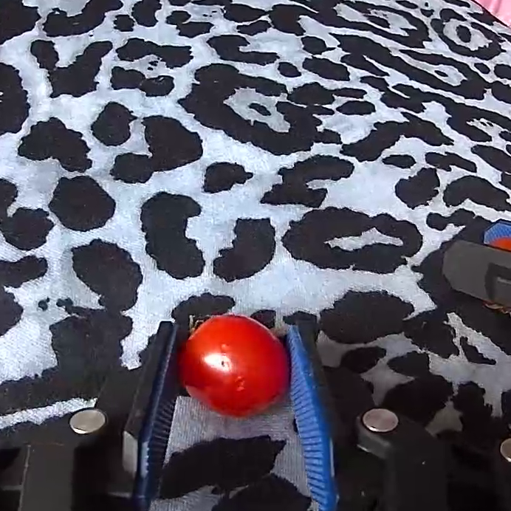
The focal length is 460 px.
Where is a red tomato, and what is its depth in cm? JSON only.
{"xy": [232, 363], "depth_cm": 10.7}
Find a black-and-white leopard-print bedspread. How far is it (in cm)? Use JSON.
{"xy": [23, 139], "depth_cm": 17.9}
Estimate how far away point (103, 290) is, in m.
0.142
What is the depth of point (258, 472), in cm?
10.6
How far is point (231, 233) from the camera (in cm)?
16.2
